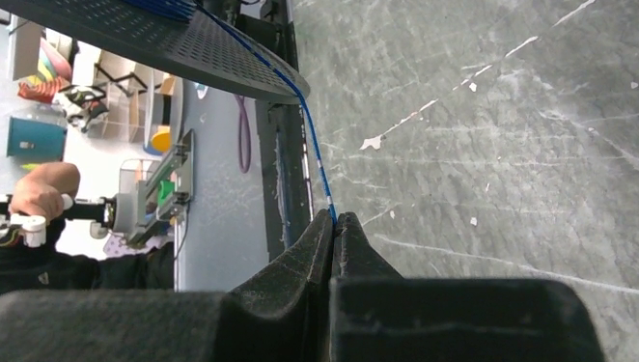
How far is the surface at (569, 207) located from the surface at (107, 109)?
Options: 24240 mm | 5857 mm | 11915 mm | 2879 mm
2879 mm
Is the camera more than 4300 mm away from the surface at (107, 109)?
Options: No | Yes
No
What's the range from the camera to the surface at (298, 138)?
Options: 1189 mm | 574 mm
574 mm
